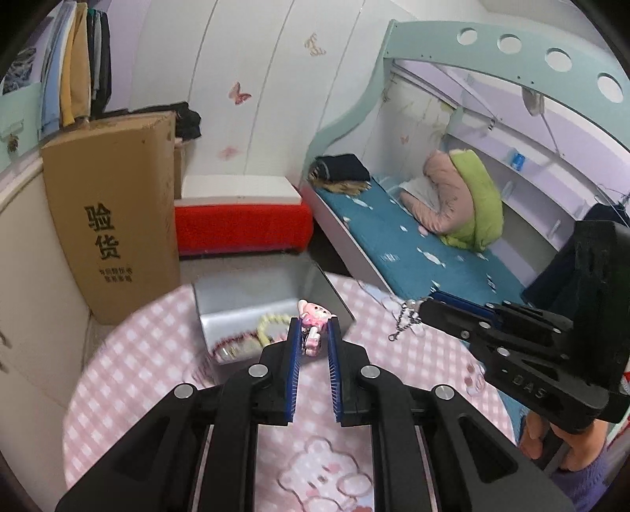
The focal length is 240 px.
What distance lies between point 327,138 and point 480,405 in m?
1.55

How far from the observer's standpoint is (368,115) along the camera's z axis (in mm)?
1398

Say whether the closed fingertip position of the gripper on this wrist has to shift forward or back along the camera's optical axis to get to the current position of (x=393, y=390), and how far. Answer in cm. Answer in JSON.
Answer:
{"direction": "back", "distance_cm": 6.1}

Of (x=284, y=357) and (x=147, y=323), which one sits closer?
(x=284, y=357)

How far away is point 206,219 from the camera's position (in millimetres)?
1110

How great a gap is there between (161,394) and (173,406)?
0.613 ft

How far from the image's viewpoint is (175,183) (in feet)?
3.15

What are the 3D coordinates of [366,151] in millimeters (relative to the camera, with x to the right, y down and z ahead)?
(360, -810, 1599)

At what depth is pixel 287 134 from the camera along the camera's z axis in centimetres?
133.6

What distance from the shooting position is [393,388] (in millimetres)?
70

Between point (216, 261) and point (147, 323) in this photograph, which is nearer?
point (147, 323)

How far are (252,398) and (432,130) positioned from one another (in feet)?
7.10

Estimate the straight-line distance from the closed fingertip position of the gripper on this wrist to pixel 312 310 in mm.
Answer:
10

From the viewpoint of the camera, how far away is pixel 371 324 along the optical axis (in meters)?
0.33

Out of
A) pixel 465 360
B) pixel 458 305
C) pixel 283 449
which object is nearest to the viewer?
pixel 458 305

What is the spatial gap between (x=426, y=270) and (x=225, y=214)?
1.00 m

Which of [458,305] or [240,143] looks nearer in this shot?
[458,305]

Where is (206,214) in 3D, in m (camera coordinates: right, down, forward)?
(-0.543, -0.241, 1.094)

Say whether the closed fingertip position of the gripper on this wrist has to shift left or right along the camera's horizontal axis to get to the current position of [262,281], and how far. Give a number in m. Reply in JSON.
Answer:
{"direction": "left", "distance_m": 0.062}

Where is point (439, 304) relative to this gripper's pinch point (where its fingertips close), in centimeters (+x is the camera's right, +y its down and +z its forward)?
(8.3, -0.8, 1.8)

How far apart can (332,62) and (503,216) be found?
156.2 centimetres

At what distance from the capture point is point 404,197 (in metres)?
1.51

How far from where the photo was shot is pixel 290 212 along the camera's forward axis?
130.0 cm

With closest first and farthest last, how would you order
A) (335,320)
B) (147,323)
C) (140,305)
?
1. (335,320)
2. (147,323)
3. (140,305)

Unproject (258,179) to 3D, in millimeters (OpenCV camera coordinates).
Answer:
(-353, -518, 1397)

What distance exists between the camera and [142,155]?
0.50m

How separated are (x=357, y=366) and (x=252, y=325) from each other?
218 millimetres
